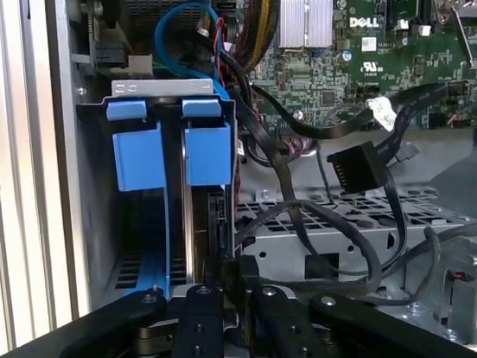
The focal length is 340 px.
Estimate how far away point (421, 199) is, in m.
0.30
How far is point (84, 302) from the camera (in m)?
0.15
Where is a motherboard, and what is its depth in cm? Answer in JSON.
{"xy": [372, 58], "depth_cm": 29.2}
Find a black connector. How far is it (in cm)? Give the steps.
Pixel: (359, 166)
Endpoints: (338, 177), (381, 161)
Size in the image = sqrt((381 - 338)^2 + (177 - 161)^2) = 46 px
Physical size: about 1.4 cm
Depth = focal length * physical size / size in the image = 340 * 1.4 / 46 = 10.3 cm
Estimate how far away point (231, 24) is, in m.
0.25
